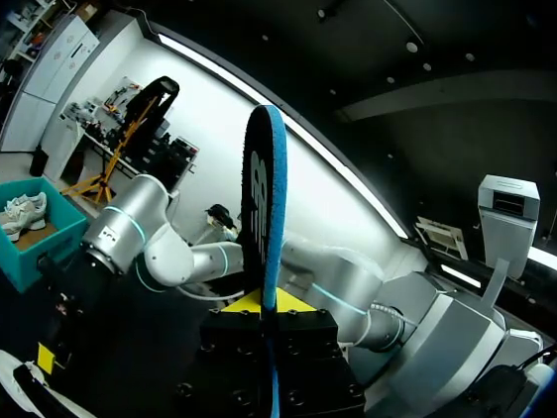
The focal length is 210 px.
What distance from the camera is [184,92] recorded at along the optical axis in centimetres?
260.8

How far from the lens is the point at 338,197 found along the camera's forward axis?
3761mm

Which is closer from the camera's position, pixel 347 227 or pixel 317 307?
pixel 317 307

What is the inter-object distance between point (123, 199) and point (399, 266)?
5418 millimetres

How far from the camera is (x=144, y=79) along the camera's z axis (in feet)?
7.660

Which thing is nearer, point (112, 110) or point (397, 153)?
point (112, 110)

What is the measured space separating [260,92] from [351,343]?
9.823ft

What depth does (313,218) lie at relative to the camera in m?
3.641

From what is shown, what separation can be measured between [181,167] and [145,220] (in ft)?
8.010

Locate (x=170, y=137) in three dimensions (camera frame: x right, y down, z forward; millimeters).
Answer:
(-1561, -1054, 2644)

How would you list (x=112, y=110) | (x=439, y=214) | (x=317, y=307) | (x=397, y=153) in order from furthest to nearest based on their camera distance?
(x=439, y=214) > (x=397, y=153) > (x=112, y=110) > (x=317, y=307)

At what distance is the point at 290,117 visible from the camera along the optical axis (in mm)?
2835

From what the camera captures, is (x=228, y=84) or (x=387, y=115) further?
(x=228, y=84)

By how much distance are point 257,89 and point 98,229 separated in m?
2.921

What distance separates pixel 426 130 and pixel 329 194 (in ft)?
6.686

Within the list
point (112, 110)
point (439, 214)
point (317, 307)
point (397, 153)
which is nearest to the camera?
point (317, 307)

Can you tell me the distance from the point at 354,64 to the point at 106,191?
11.090 feet

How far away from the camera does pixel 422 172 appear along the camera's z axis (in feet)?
9.923

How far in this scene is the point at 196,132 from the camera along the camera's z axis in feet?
9.094

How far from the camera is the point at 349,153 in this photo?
10.720ft

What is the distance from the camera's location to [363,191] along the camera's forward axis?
3594 mm

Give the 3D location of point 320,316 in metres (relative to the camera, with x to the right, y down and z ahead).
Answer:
(0.018, 0.046, 0.080)

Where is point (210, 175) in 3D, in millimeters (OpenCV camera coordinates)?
(-995, -489, 2943)
